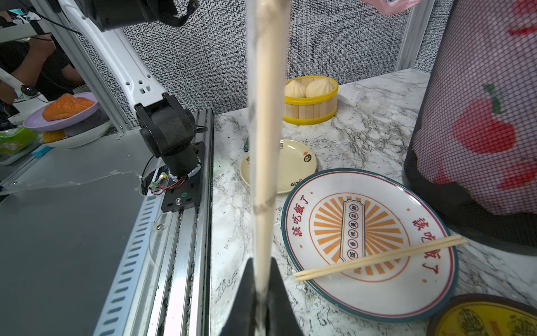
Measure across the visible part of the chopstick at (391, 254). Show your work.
Physical size ≈ 19.3 cm
Opposite edges: (297, 277), (463, 238)
Apparent size = √((463 - 297)² + (277 - 238)²) = 171 px
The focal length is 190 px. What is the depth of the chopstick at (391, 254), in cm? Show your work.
Distance = focal length × physical size / apparent size = 190 × 19.3 / 171 = 21.4 cm
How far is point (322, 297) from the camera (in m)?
0.217
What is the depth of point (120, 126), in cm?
63.2
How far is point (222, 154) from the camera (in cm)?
46.1
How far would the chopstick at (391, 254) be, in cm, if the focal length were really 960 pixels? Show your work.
Distance = focal length × physical size / apparent size = 960 × 19.3 / 171 = 108.4 cm
